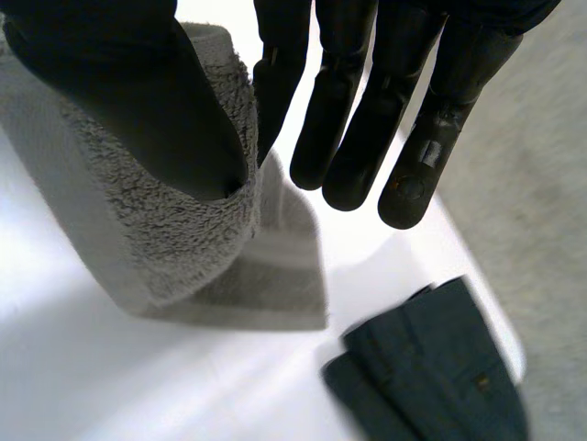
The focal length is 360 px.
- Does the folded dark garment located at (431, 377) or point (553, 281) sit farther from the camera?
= point (553, 281)
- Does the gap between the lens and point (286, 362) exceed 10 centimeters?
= yes
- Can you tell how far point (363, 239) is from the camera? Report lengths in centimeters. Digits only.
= 48.0
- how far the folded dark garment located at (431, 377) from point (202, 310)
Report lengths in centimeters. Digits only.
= 23.7
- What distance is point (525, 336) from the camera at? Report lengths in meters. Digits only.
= 0.648
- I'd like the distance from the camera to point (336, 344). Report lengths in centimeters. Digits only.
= 37.9
